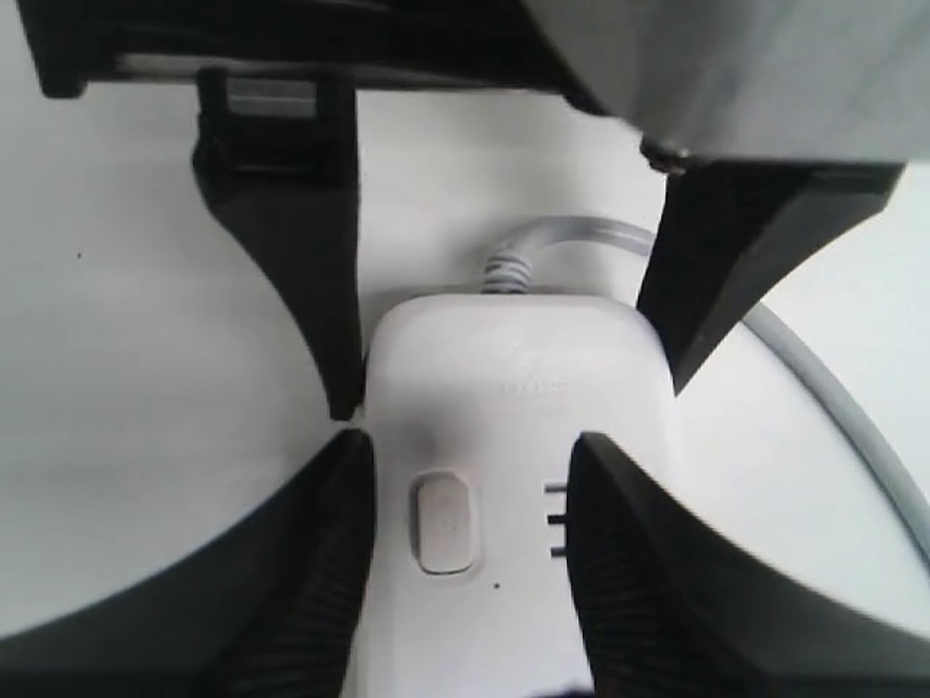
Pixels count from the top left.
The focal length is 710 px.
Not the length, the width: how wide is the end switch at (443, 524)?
1.2 cm
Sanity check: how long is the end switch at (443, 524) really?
1.9 cm
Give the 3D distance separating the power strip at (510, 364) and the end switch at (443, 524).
3.7 cm
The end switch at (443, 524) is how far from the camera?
14.3 cm
